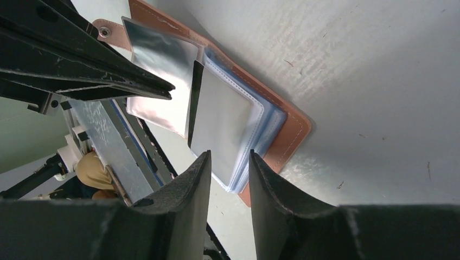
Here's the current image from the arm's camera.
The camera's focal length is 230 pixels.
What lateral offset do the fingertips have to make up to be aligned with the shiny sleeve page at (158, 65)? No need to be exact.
left by 6 cm
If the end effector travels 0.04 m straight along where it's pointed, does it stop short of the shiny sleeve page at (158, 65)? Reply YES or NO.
YES
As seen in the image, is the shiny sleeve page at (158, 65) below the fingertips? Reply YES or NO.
NO
